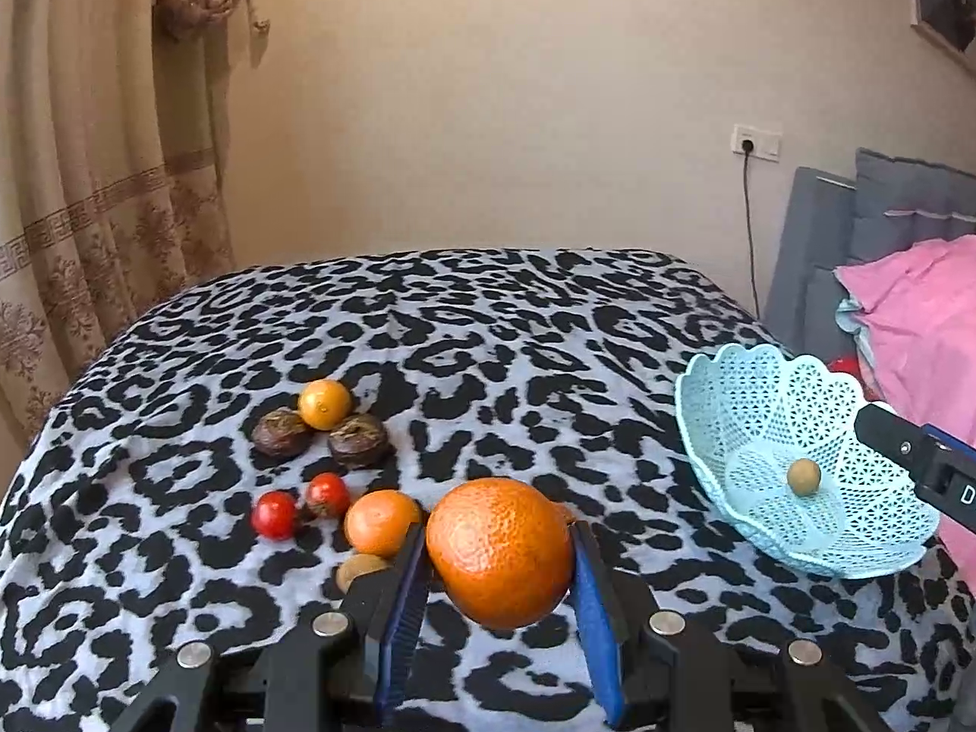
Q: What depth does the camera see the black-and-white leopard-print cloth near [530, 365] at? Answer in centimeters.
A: 38.8 cm or so.
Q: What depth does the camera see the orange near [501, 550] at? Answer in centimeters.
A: 9.9 cm or so.
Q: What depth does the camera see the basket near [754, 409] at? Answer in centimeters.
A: 33.9 cm or so.
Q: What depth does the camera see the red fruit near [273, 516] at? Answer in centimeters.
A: 24.5 cm or so.
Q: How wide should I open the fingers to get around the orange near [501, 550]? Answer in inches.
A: I'd say 1.2 in.
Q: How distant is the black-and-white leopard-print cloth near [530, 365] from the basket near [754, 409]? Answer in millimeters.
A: Around 190 mm, point to point.
